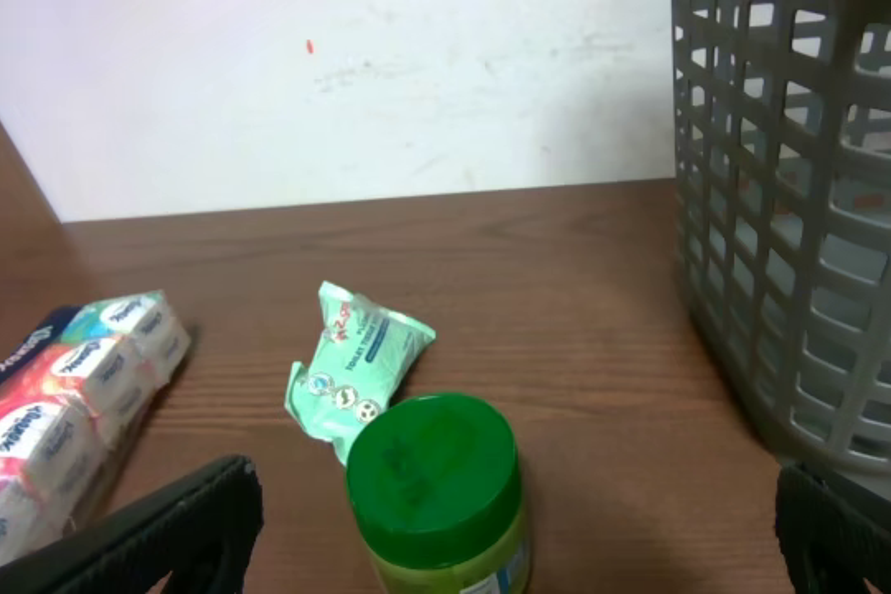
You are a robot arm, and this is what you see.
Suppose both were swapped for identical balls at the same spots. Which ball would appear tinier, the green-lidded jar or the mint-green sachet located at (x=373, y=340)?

The mint-green sachet

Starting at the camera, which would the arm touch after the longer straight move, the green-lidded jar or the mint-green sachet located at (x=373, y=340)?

The mint-green sachet

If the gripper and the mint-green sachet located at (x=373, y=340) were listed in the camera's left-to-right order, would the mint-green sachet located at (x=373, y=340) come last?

No

